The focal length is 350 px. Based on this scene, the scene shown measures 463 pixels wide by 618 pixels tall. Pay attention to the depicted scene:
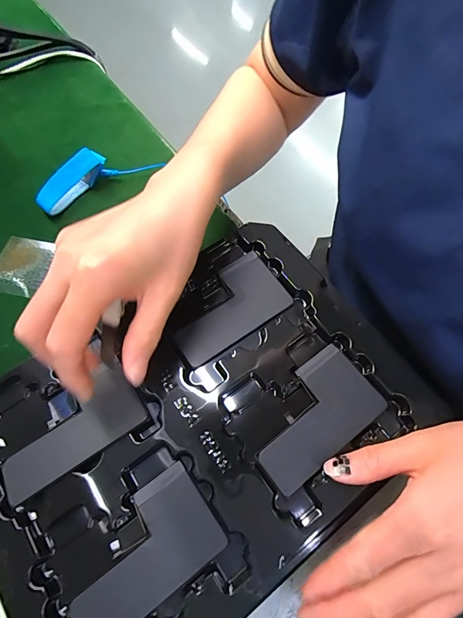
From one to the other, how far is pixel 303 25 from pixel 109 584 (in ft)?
1.31

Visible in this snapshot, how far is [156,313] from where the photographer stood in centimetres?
20.9

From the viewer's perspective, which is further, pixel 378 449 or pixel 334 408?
pixel 334 408

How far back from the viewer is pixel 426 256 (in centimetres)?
20.8

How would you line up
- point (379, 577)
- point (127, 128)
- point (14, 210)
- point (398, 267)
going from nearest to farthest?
point (379, 577) → point (398, 267) → point (14, 210) → point (127, 128)

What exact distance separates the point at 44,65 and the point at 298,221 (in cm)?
40.2

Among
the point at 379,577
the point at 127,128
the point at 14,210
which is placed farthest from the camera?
the point at 127,128

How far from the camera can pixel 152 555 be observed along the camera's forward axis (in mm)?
215

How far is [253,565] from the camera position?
0.677 ft

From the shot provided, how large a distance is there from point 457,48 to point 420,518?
0.744 feet

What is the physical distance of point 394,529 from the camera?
18.4 centimetres

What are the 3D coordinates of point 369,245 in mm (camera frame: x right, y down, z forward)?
(96, -44, 244)

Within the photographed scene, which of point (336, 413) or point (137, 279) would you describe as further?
point (336, 413)

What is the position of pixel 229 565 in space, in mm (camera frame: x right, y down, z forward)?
(-1, 158, 217)

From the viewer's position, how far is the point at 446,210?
19.1 centimetres

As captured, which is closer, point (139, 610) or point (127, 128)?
point (139, 610)

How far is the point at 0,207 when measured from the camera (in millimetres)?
369

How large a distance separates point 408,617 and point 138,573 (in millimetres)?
151

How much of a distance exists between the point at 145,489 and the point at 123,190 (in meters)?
0.30

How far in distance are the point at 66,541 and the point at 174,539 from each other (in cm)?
6.8

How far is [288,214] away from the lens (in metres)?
0.56

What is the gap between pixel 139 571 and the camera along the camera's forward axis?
211 mm

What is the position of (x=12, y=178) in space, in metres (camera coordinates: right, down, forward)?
(-0.239, -0.142, 0.382)
